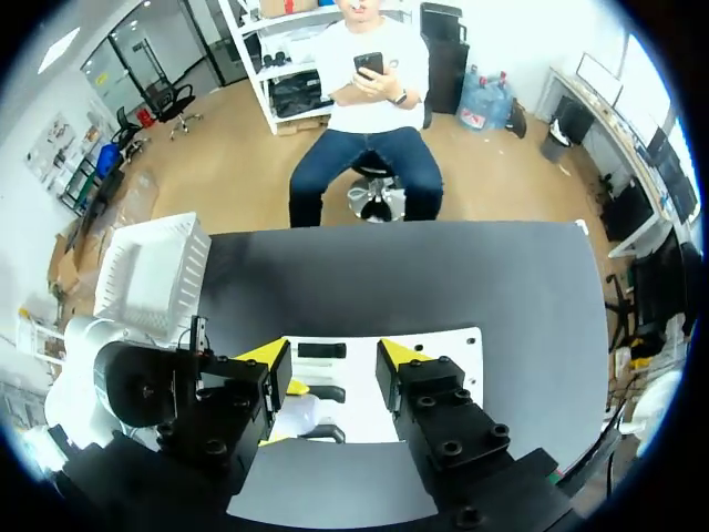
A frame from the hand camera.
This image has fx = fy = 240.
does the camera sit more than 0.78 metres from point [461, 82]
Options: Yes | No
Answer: Yes
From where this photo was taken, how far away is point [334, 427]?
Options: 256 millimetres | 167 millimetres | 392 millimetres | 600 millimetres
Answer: 256 millimetres
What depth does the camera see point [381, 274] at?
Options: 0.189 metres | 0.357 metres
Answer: 0.357 metres
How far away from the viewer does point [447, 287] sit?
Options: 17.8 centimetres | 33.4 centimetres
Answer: 33.4 centimetres
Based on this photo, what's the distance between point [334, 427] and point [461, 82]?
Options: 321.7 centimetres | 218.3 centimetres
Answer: 218.3 centimetres
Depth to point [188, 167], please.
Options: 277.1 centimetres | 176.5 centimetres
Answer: 176.5 centimetres
